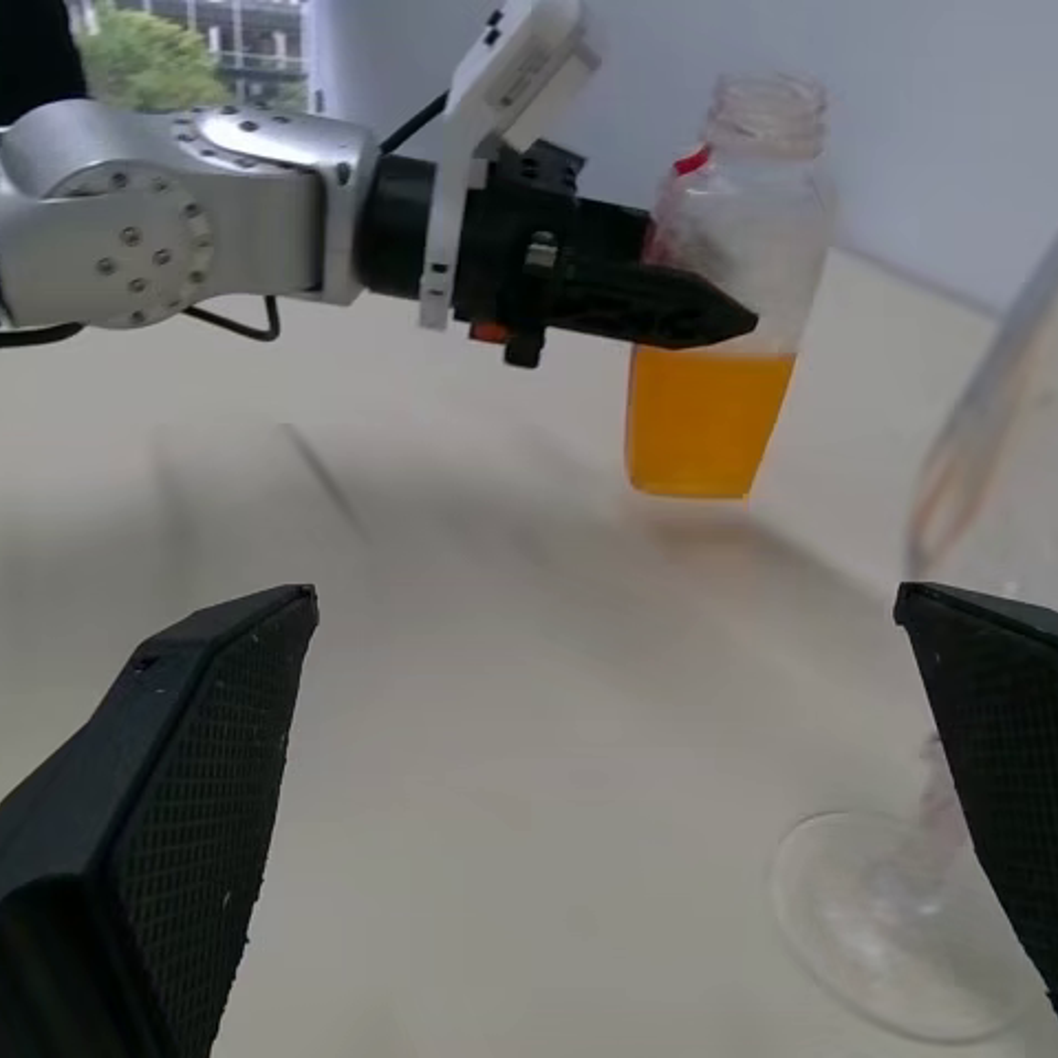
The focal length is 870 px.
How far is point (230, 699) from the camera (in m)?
0.077
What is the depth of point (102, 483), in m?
0.364
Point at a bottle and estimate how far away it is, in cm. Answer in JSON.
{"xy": [743, 203], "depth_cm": 30.7}
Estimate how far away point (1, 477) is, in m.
0.360
